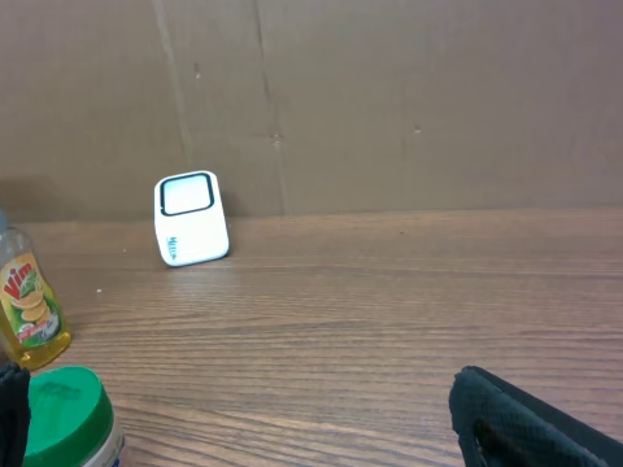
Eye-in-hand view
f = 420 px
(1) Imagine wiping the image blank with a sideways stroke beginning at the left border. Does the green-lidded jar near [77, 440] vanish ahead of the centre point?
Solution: yes
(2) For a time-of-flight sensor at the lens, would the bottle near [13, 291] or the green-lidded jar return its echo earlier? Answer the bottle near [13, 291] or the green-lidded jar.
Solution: the green-lidded jar
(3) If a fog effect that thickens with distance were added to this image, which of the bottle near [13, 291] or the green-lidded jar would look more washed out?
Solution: the bottle
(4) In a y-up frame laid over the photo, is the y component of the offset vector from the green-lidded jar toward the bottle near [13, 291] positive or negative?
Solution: positive
